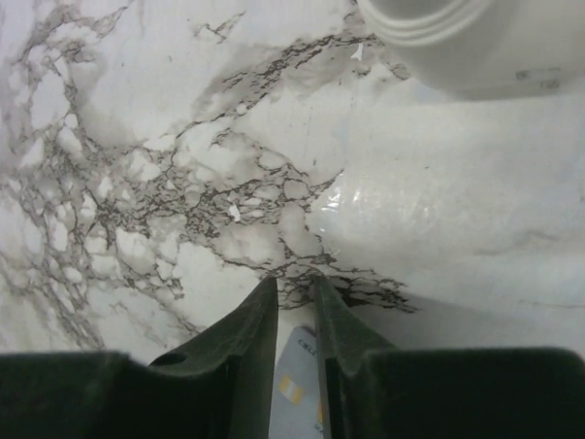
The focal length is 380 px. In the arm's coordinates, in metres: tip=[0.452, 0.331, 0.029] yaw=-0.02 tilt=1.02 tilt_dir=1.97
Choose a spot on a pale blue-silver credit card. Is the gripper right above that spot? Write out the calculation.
Pale blue-silver credit card: pixel (296, 422)
Where the gripper would land: (310, 283)
Error right in the picture: about -0.011 m
Error up in the picture: about -0.060 m
Picture right, in the arm's axes = (cos(yaw), sin(yaw)) = (cos(-0.02), sin(-0.02)) = (1.000, -0.020)
Picture up, in the arm's axes = (-sin(yaw), cos(yaw)) = (0.020, 1.000)
Move = error right * picture right + error up * picture up = -0.011 * (1.000, -0.020) + (-0.060) * (0.020, 1.000) = (-0.012, -0.060) m
Target = tip + move = (0.452, 0.331) + (-0.012, -0.060) = (0.440, 0.271) m
Length of the move = sqrt((-0.012)^2 + (-0.060)^2) = 0.061 m
Lined up (within 0.02 m)? 0.061 >= 0.02, so no
